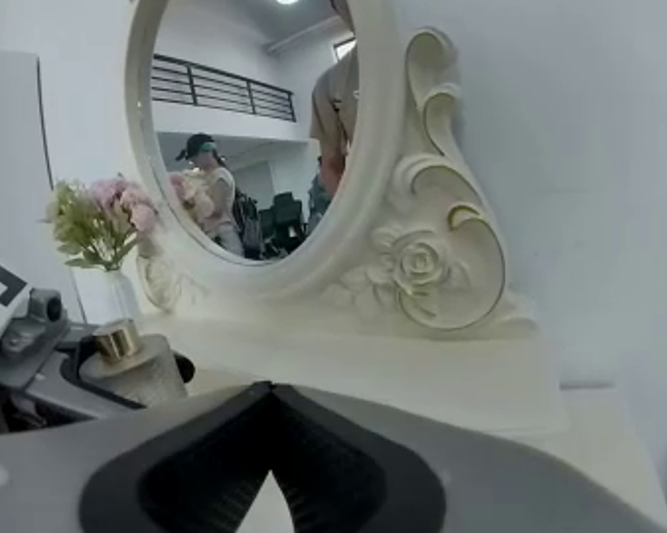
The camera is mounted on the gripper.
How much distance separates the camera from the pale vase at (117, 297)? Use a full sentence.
The pale vase at (117, 297) has a depth from the camera of 0.452 metres.

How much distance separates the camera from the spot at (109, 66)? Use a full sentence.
The spot at (109, 66) has a depth from the camera of 0.483 metres.

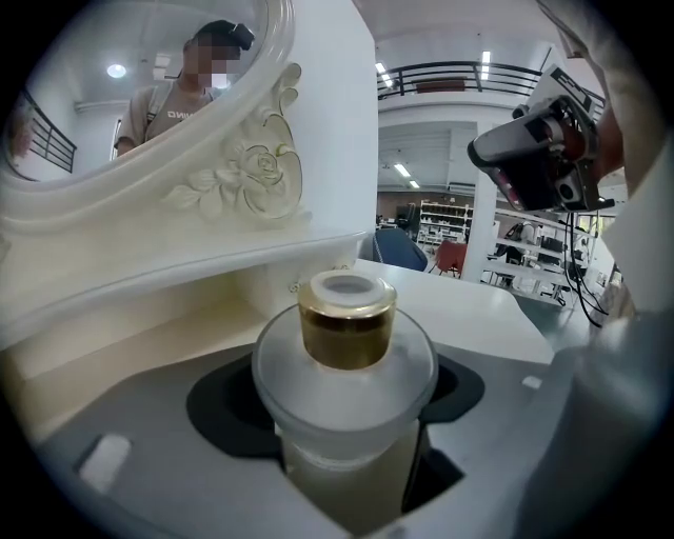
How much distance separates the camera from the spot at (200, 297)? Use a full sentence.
The spot at (200, 297) has a depth from the camera of 0.172 metres.

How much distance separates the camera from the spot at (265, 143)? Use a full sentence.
The spot at (265, 143) has a depth from the camera of 0.199 metres.

